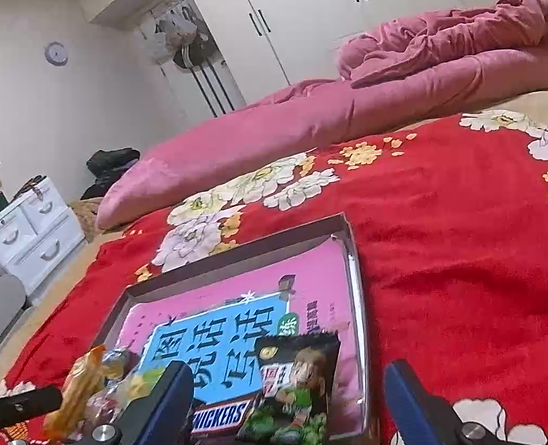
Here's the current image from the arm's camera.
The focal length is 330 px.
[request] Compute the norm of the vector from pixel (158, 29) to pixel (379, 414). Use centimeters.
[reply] about 378.0 cm
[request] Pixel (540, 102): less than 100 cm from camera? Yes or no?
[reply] yes
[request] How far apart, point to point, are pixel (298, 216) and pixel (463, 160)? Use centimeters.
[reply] about 21.5 cm
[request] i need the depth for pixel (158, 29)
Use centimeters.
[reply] about 294.4 cm
